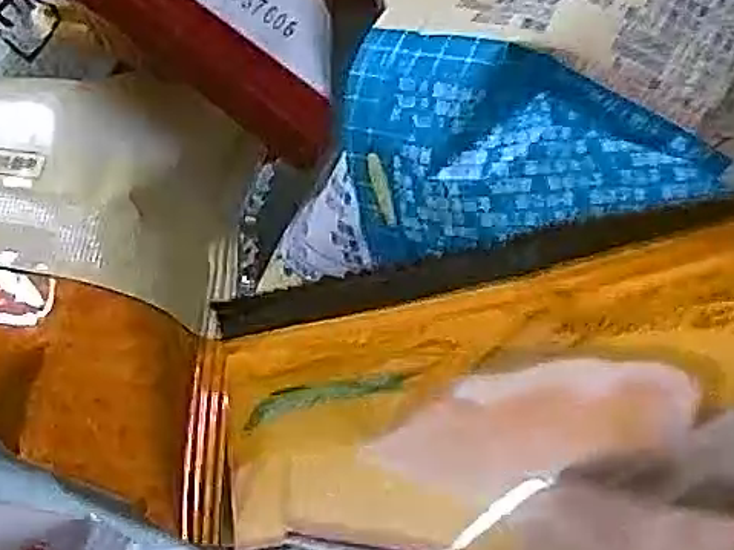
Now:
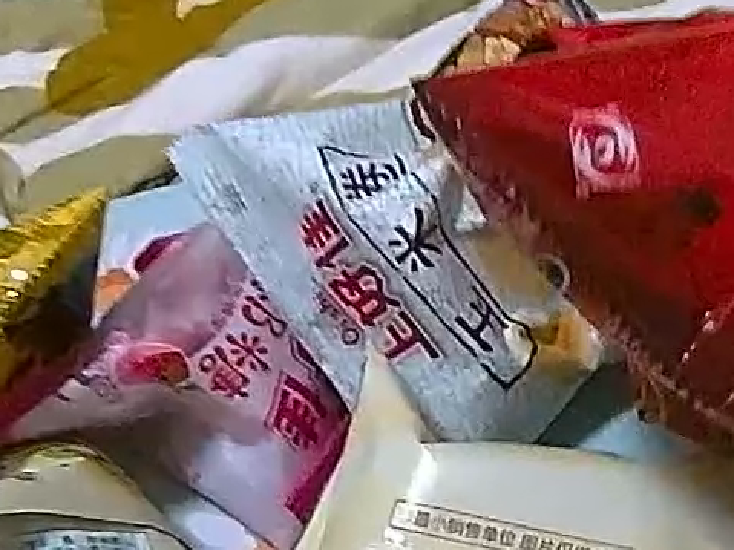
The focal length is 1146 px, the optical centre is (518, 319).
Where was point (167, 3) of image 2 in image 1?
out of view
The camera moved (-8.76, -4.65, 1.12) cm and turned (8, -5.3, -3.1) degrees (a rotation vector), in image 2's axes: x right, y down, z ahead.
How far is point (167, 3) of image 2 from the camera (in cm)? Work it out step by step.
Same point in image 1: out of view, so can't triangulate
Depth ≈ 83.0 cm
